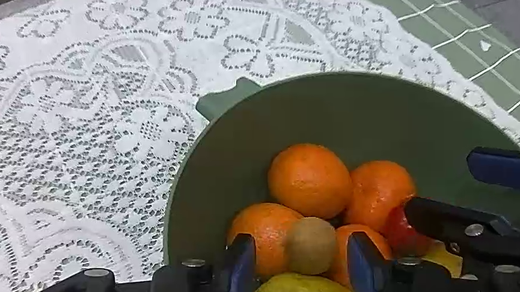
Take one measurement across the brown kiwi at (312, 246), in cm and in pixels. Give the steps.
Physical span ≈ 2.3 cm
Opposite edges: (284, 246), (335, 246)
Span in pixels = 335 − 284 = 51 px
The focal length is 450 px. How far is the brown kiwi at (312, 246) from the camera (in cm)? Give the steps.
Depth = focal length × physical span ÷ span in pixels = 450 × 2.3 ÷ 51 = 20.3 cm
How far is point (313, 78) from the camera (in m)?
0.235
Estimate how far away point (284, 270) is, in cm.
20.7
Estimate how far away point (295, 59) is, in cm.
37.2
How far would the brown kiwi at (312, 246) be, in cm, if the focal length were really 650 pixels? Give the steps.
Depth = focal length × physical span ÷ span in pixels = 650 × 2.3 ÷ 51 = 29.3 cm
